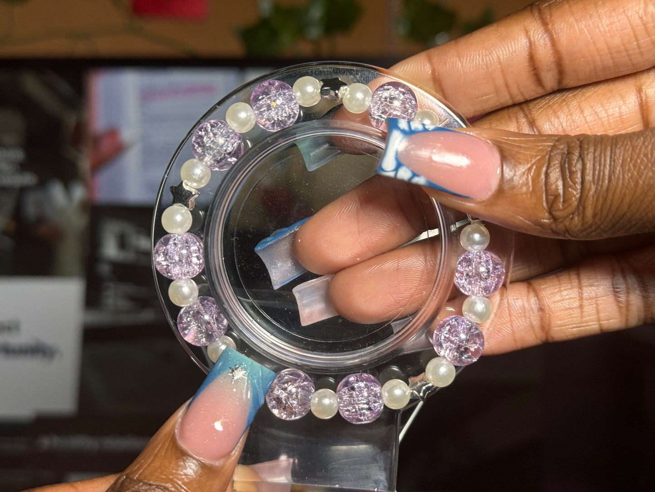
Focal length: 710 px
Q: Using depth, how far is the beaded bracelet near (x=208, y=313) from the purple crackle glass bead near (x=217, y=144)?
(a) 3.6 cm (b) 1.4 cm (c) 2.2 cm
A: (a) 3.6 cm
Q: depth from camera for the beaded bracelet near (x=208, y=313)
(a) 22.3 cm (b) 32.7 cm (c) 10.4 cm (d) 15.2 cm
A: (d) 15.2 cm
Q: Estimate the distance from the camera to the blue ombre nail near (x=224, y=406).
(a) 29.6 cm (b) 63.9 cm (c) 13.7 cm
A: (c) 13.7 cm
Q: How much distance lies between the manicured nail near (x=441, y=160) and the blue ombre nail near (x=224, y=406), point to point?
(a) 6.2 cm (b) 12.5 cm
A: (a) 6.2 cm
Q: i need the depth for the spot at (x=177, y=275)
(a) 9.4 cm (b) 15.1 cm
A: (b) 15.1 cm
